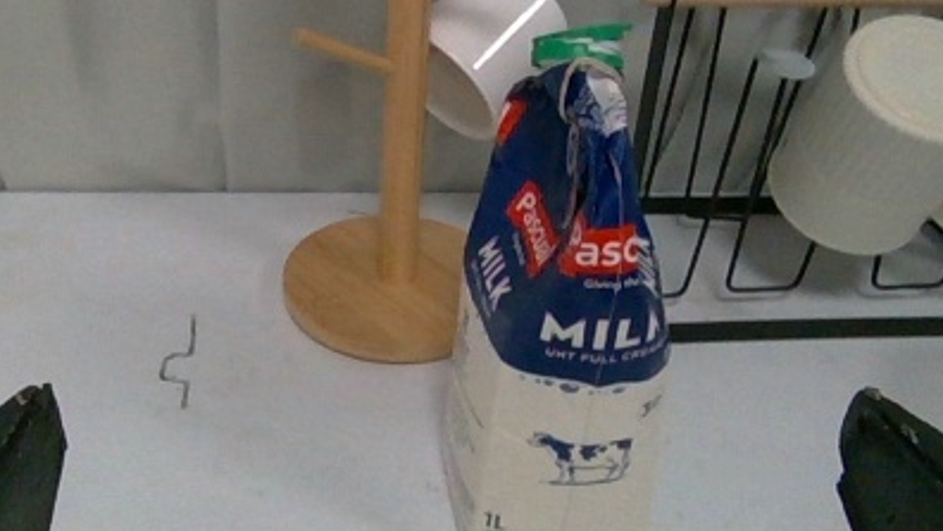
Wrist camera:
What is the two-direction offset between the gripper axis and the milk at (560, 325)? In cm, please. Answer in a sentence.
It's 6.2cm right and 12.5cm down.
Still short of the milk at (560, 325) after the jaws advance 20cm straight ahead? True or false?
false
